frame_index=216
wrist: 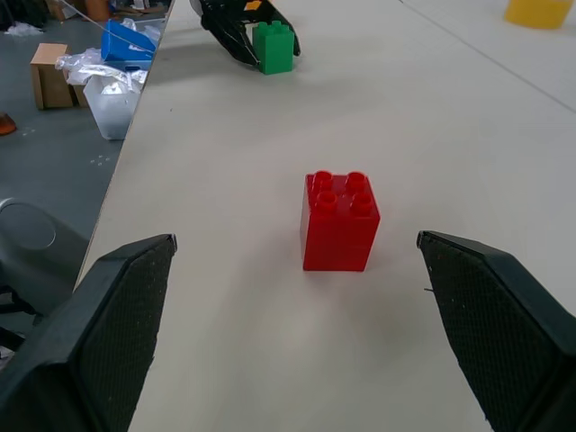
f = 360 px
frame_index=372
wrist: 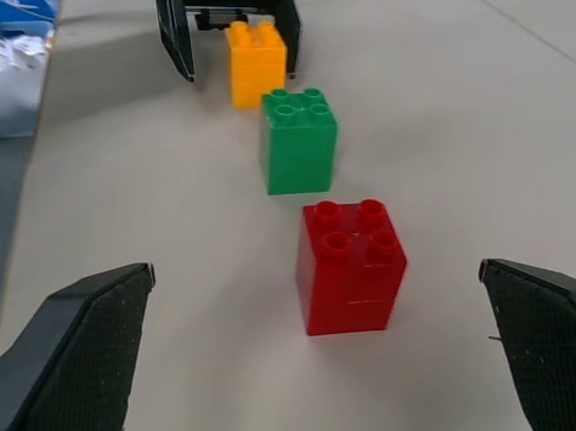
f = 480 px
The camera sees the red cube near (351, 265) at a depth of 6.0 inches.
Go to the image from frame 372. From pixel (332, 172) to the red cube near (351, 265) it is 4.2 inches.
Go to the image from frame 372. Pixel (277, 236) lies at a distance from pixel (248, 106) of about 4.2 inches.
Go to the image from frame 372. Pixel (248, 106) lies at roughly 11.4 inches from the camera.
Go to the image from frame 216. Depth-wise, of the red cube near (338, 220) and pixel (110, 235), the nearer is the red cube near (338, 220).
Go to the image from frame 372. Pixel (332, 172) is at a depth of 9.9 inches.
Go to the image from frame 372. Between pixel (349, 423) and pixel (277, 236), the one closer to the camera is pixel (349, 423).
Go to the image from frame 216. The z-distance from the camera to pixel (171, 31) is 17.4 inches.
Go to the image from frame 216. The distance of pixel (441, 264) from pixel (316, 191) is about 3.0 inches.
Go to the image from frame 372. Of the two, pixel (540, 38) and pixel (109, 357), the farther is pixel (540, 38).
